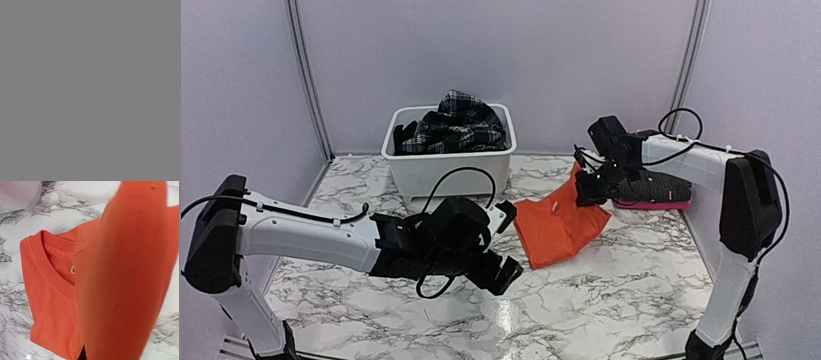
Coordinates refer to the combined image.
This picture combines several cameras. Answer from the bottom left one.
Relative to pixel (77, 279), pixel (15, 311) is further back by 65 millimetres.
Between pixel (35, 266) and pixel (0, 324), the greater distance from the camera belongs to pixel (0, 324).
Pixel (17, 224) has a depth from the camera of 231 millimetres.
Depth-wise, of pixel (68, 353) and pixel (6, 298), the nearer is pixel (68, 353).
